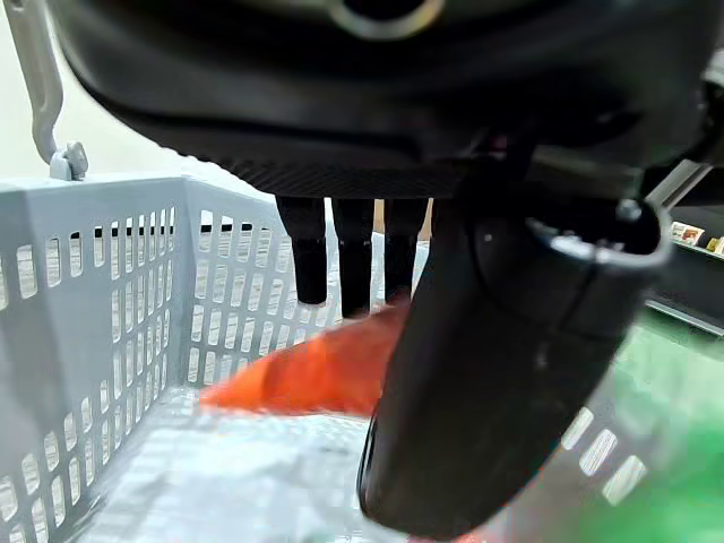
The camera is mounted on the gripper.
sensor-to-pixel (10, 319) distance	0.141 m.
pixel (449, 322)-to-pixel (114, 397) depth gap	0.163 m.
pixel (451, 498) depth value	0.083 m.
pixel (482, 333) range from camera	0.060 m.
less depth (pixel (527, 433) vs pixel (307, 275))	Pixel (527, 433).
